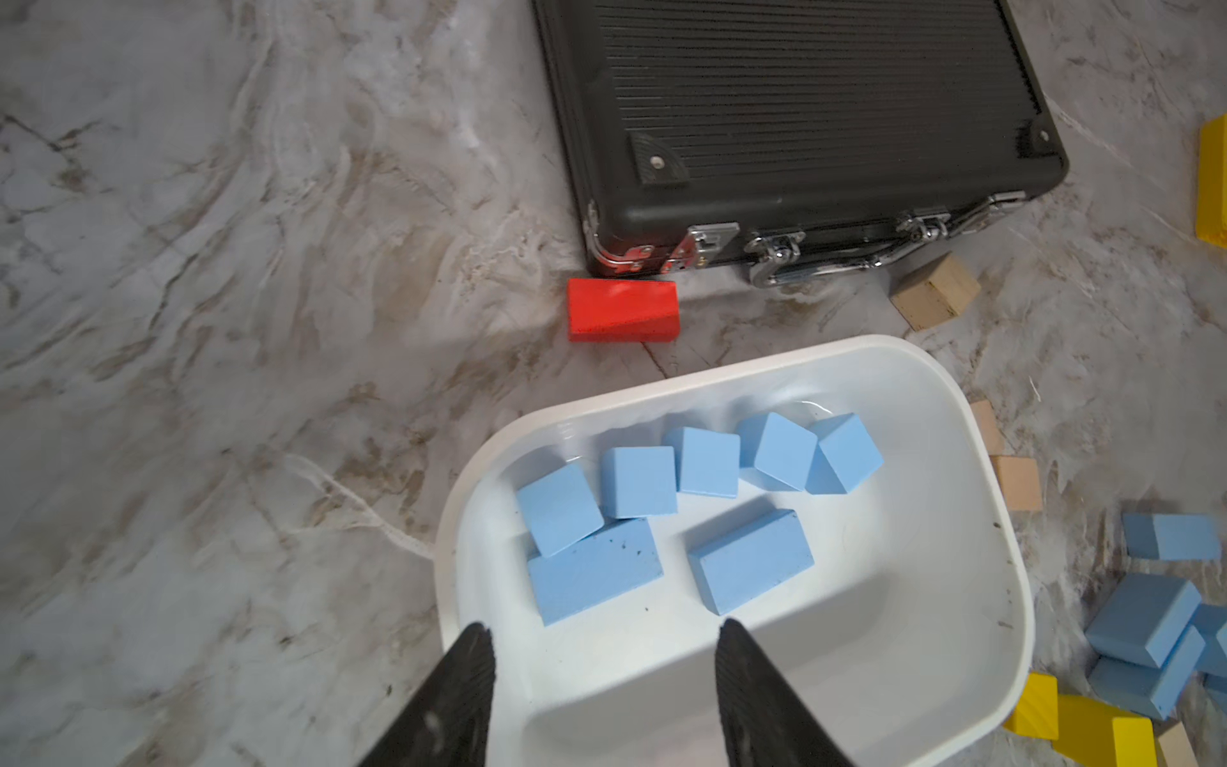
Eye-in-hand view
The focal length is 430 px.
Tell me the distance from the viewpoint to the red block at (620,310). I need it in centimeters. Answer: 22.7 cm from the camera.
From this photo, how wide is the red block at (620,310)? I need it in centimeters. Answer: That'd be about 3.0 cm.
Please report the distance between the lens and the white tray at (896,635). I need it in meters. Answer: That's 0.232 m.
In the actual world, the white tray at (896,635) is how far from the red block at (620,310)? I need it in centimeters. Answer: That's roughly 22.1 cm.
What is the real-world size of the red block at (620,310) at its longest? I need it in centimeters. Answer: Somewhere around 6.0 cm.
